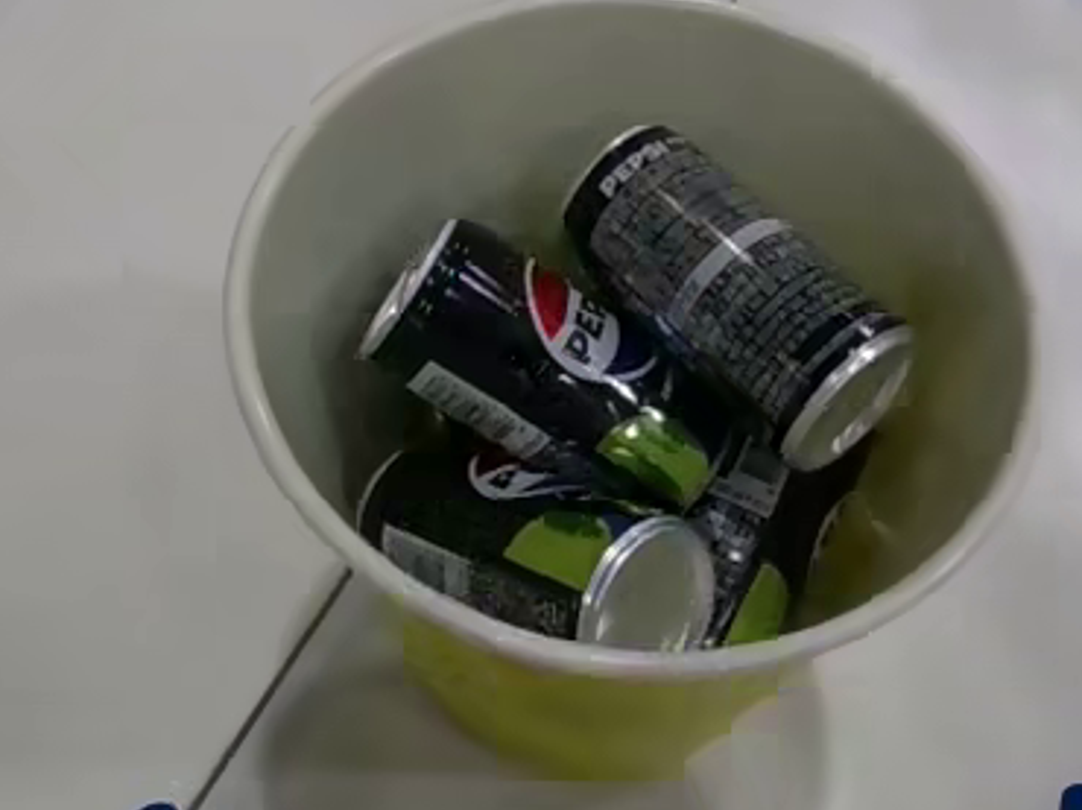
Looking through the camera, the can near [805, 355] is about 31.0 centimetres away.
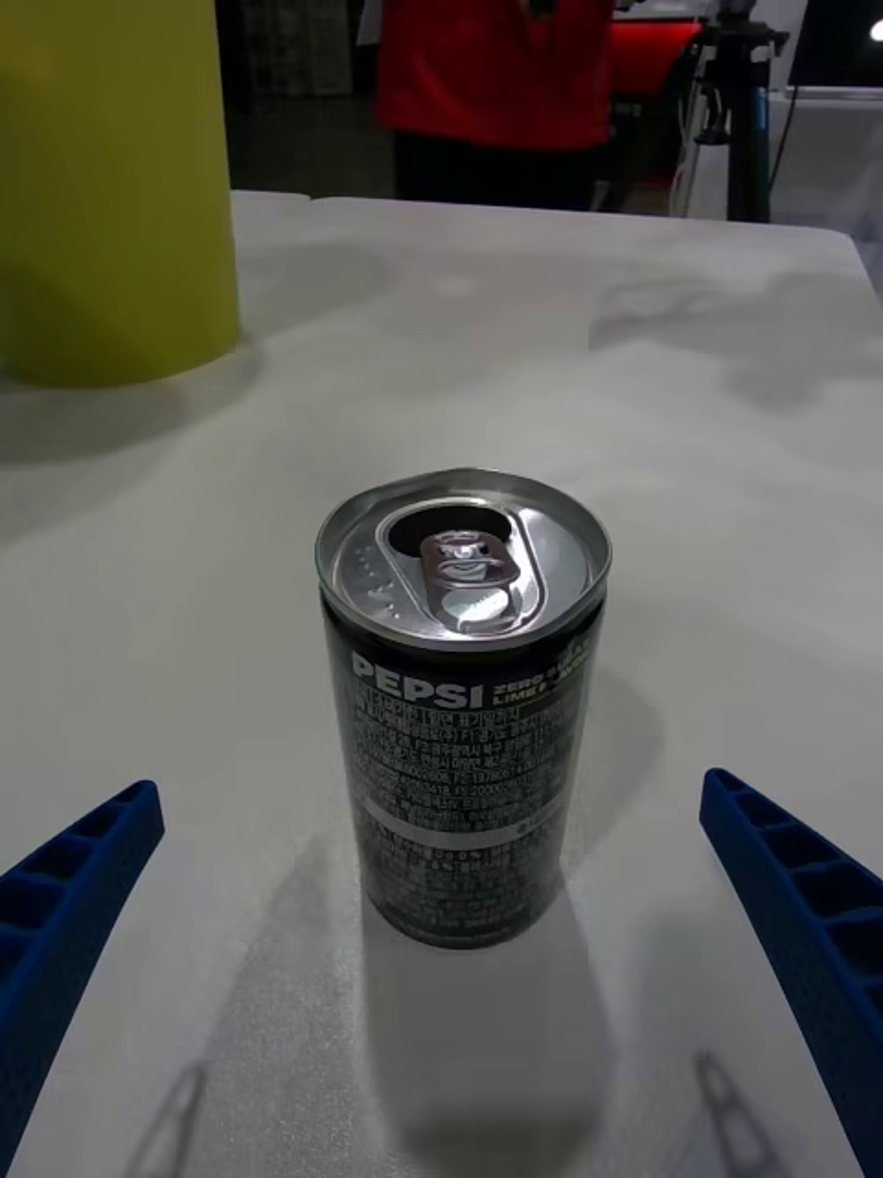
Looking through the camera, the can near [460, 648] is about 11.3 centimetres away.
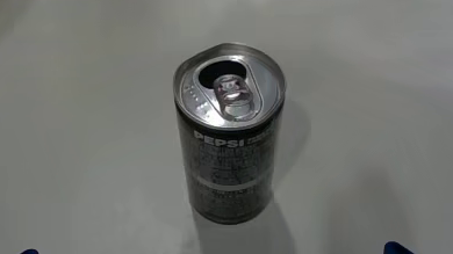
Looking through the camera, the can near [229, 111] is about 20.6 centimetres away.
